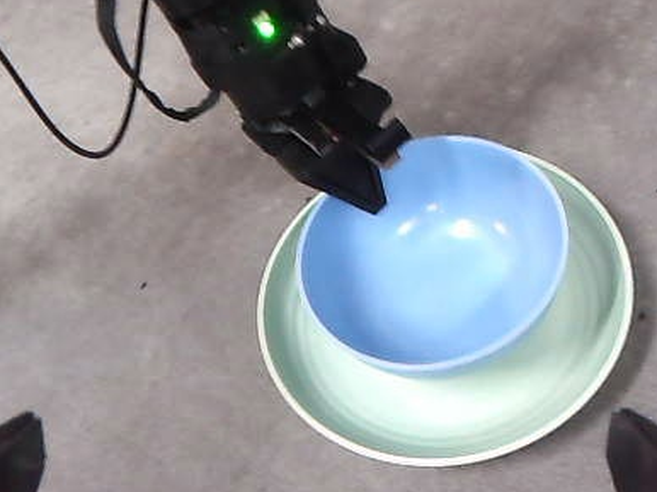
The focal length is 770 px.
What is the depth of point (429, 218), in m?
0.44
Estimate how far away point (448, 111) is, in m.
0.51
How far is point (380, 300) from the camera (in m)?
0.43
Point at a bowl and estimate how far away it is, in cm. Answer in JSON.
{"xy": [433, 254], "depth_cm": 44.1}
